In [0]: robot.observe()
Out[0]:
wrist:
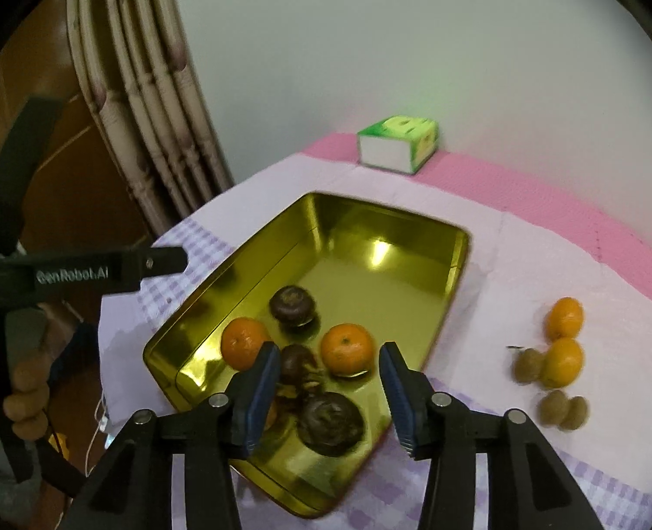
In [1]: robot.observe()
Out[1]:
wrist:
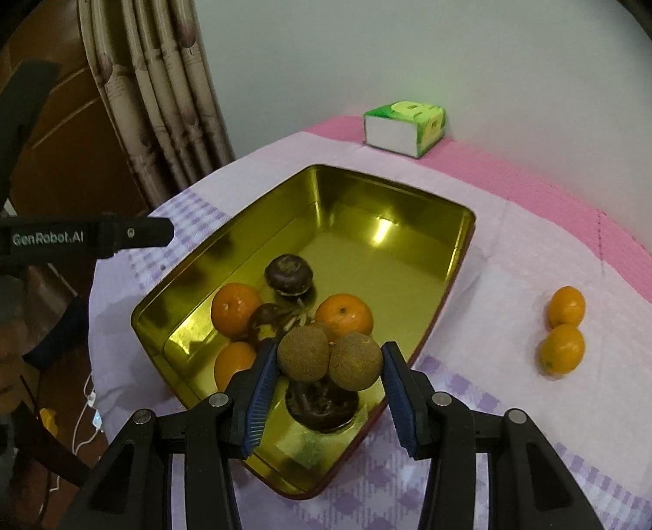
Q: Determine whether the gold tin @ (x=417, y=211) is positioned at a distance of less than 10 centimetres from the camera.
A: no
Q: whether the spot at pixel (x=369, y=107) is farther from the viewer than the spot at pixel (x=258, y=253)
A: yes
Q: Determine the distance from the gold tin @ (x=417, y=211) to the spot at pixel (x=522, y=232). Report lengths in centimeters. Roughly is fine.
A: about 14 centimetres
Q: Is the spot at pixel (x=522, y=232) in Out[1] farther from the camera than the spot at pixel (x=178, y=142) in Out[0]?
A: no
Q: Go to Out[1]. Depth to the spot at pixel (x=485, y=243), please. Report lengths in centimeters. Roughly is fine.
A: about 23 centimetres
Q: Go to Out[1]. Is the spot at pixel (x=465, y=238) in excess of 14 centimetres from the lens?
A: yes
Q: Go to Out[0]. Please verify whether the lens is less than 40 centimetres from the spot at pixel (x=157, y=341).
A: yes
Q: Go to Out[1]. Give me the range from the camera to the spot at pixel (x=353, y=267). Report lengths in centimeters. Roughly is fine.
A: about 23 centimetres
